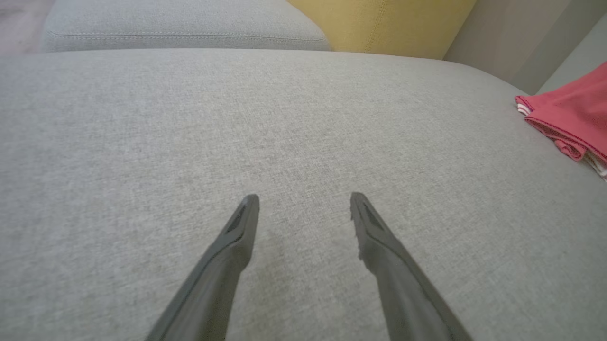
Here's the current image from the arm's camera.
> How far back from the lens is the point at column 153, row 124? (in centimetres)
14.6 centimetres
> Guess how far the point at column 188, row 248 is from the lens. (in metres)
0.101 metres
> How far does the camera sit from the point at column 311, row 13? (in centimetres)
65.0 centimetres
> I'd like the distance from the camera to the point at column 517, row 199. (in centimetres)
17.3 centimetres
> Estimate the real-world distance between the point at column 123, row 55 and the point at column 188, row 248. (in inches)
8.8 inches
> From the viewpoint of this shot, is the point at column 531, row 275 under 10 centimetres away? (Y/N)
N
